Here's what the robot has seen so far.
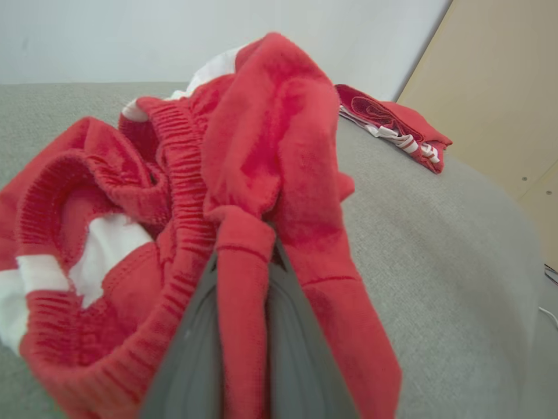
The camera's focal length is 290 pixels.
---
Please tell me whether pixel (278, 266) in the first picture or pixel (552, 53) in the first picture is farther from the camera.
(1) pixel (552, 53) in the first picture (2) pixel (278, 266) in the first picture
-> 1
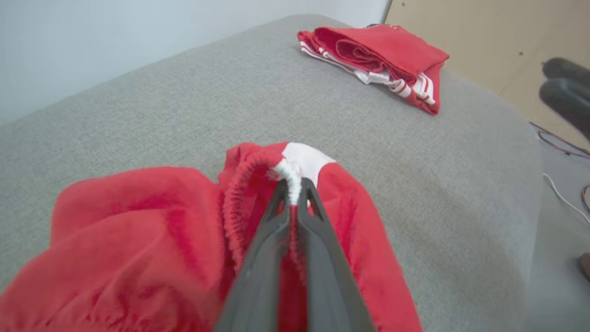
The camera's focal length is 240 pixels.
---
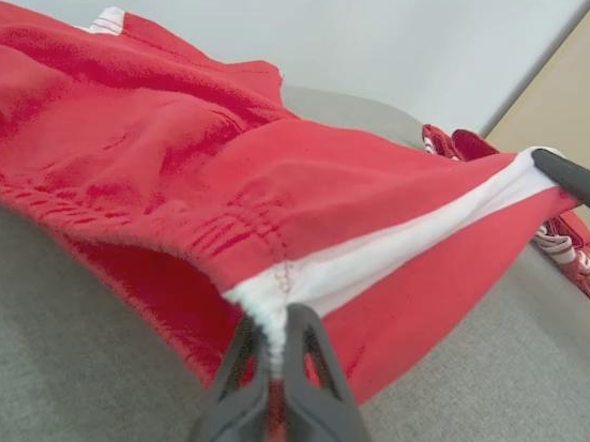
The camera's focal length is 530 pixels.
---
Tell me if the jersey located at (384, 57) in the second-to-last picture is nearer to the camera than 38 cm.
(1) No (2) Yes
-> 2
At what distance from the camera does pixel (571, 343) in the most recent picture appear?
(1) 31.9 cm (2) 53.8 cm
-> 1
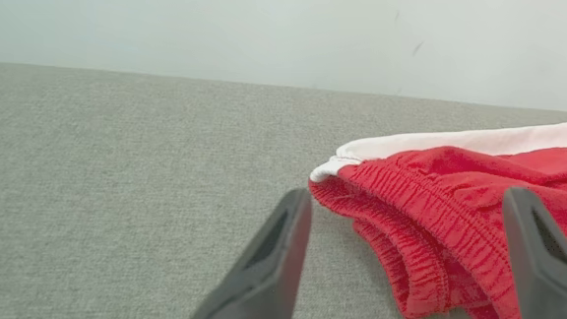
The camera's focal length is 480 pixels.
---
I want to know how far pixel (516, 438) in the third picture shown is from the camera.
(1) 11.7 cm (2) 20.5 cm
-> 2
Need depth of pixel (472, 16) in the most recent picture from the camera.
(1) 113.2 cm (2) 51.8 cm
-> 2
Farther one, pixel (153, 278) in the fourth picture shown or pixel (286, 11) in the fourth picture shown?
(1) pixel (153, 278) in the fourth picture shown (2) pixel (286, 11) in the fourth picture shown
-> 2
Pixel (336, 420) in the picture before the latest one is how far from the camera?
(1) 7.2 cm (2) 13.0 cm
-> 1
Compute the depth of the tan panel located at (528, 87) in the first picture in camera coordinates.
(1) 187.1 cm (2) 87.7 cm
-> 2
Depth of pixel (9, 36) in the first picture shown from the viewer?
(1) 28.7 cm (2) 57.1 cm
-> 1
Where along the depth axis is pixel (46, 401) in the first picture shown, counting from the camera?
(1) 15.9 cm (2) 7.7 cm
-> 2
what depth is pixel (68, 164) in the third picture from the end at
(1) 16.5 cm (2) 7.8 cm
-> 1
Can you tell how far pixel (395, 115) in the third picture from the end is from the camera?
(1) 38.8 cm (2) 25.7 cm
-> 2
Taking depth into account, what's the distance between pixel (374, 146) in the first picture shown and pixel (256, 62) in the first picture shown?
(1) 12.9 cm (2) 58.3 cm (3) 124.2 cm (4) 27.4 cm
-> 4
